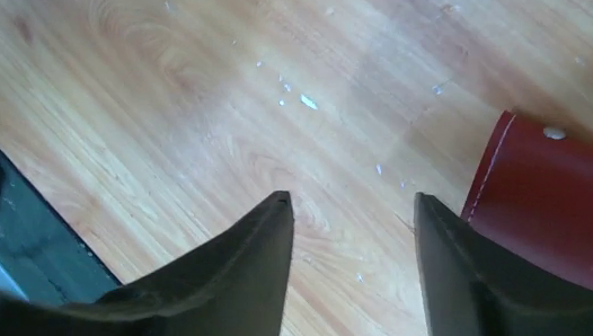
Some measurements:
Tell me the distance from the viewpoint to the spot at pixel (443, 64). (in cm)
15.1
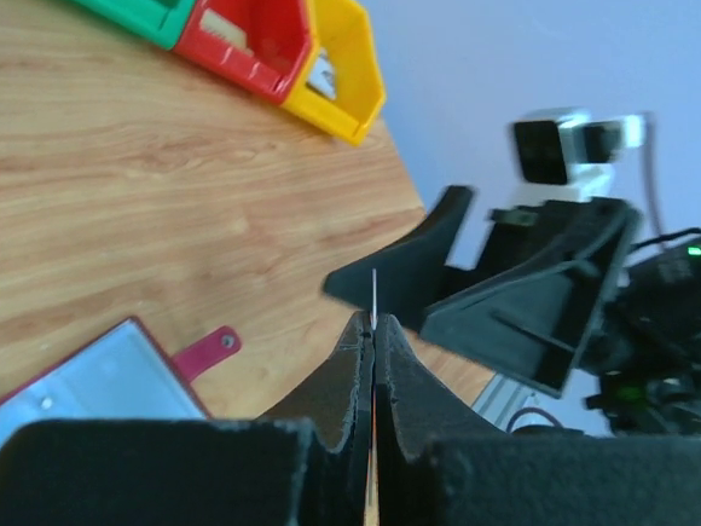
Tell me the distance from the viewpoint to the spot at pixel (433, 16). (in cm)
74.2
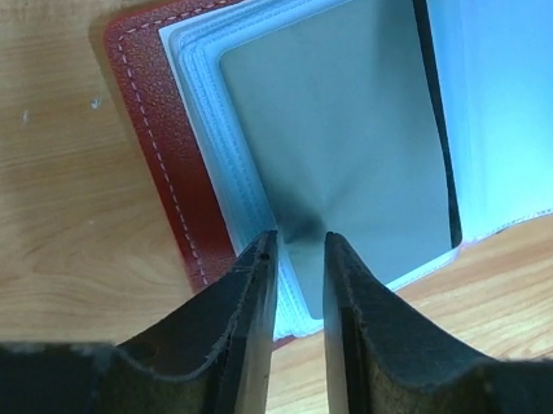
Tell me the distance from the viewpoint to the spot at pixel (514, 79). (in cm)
16.1
